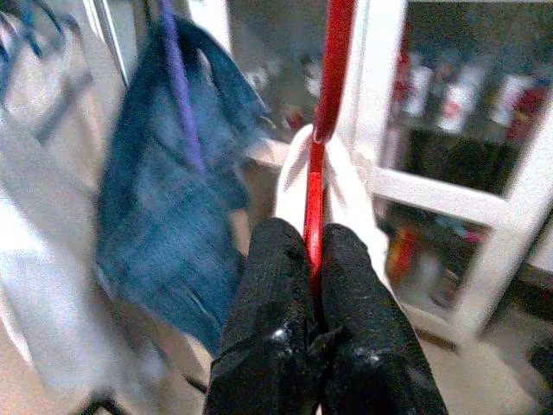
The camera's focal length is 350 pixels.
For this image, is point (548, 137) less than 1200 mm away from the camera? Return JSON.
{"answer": true}
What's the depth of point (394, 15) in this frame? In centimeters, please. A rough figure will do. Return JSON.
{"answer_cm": 59}
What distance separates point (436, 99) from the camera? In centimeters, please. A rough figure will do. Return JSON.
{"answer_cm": 68}
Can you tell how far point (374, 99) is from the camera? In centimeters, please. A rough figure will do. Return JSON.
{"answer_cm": 69}
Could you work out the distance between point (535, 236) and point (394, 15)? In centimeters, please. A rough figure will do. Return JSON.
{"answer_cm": 49}
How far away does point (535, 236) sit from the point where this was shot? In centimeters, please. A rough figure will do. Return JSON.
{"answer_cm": 67}
